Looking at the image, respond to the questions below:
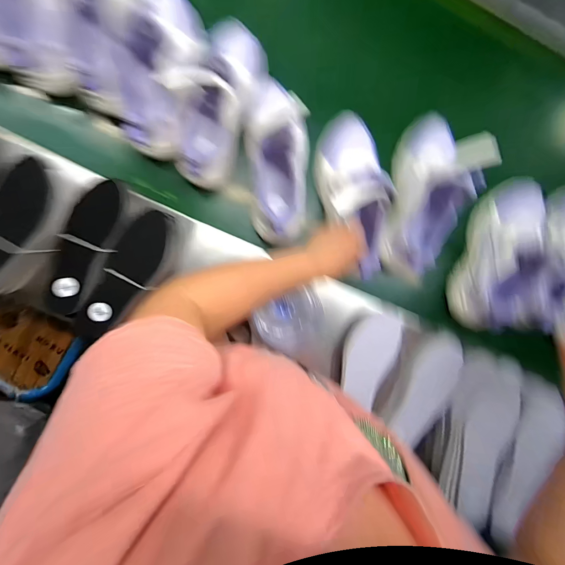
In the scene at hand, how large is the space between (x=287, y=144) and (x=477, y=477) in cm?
59.2

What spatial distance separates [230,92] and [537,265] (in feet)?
1.844

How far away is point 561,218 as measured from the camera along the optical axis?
561mm

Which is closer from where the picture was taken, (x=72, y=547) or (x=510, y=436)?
(x=72, y=547)

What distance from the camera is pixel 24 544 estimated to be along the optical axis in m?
0.105

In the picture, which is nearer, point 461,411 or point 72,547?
point 72,547

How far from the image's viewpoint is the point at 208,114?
1.579 ft

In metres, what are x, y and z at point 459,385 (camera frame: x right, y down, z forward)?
(0.302, 0.176, 0.531)

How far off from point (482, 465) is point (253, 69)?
742 mm

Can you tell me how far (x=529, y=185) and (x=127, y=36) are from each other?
69.4cm

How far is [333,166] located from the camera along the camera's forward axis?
510 millimetres

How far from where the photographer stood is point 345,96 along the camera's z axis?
0.844 m

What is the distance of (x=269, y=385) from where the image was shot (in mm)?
237

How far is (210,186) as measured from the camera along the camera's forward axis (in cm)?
53.3

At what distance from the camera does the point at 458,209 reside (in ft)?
1.594

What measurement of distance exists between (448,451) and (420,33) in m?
0.839

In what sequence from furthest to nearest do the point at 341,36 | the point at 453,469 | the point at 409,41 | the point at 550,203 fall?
the point at 341,36
the point at 409,41
the point at 550,203
the point at 453,469

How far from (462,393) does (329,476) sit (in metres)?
0.452

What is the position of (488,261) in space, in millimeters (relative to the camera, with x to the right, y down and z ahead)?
(359, -36, 540)

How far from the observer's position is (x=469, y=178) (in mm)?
439

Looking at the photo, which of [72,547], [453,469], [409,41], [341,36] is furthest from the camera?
[341,36]

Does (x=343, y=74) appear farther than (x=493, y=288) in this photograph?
Yes

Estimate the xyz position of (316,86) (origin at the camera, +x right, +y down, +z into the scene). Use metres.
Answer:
(0.096, -0.556, 0.879)
